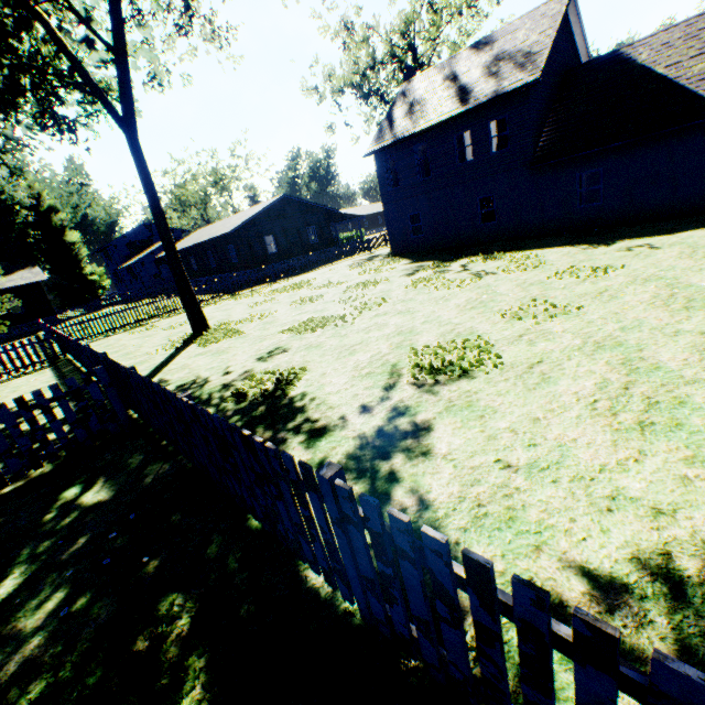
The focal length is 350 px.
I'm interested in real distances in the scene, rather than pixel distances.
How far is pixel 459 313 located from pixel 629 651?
291 inches

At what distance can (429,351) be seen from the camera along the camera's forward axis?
6.74 meters

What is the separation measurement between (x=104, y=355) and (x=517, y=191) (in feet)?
65.6

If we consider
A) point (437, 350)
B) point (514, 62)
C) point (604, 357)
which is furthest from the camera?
point (514, 62)

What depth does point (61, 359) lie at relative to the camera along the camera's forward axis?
1588 centimetres

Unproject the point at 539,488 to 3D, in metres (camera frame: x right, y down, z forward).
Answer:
(1.71, 1.25, 3.23)

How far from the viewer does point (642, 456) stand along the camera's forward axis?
3.31 meters

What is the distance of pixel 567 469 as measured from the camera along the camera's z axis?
3.36 metres

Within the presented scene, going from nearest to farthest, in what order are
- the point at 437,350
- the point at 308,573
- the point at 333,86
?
the point at 308,573, the point at 437,350, the point at 333,86

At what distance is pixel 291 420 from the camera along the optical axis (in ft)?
18.2

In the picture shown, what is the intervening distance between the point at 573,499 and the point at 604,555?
542 mm

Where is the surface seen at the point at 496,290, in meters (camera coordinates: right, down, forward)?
(4.13, -1.79, 10.12)

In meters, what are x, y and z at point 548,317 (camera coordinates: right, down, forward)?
(3.98, -0.71, 7.18)

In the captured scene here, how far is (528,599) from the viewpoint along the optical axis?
4.06 ft

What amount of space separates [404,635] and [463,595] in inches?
24.9

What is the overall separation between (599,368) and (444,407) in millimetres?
2242

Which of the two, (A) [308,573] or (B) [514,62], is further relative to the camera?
(B) [514,62]

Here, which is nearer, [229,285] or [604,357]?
[604,357]

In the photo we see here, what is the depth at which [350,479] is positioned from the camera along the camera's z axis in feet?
12.9

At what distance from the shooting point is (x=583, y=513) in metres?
2.89

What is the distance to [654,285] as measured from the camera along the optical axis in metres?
7.52

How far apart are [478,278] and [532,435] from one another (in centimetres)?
892
